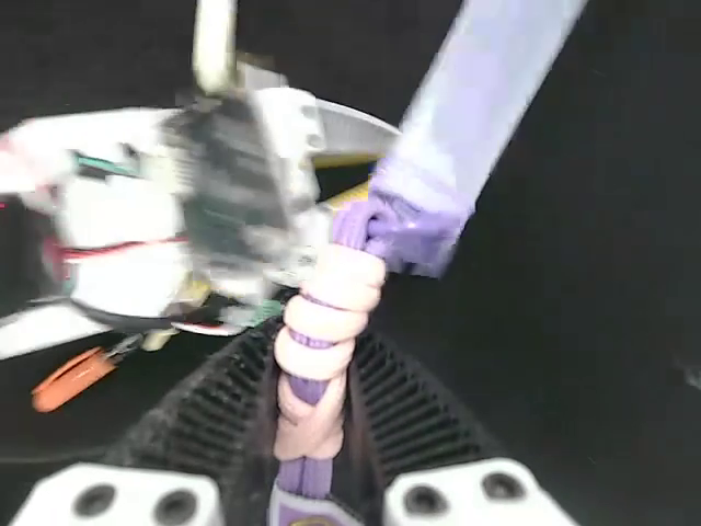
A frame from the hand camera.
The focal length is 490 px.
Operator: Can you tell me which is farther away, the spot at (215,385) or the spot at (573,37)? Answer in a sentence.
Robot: Seen from the camera, of the spot at (215,385) and the spot at (573,37) the further one is the spot at (573,37).
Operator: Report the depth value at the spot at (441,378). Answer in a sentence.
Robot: The camera sees the spot at (441,378) at a depth of 29.3 centimeters.
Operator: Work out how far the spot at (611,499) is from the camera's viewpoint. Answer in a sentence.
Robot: The distance between the lens and the spot at (611,499) is 32.6 centimeters.
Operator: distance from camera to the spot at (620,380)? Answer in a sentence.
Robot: The spot at (620,380) appears at a camera distance of 31.3 centimeters.
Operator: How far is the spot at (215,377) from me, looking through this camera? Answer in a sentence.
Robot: The image puts the spot at (215,377) at a depth of 10.2 centimeters.
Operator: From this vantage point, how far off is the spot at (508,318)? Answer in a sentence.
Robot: In camera coordinates, the spot at (508,318) has a depth of 29.3 centimeters.
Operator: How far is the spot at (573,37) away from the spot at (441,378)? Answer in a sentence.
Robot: Measured point to point, the spot at (573,37) and the spot at (441,378) are 20.5 centimeters apart.
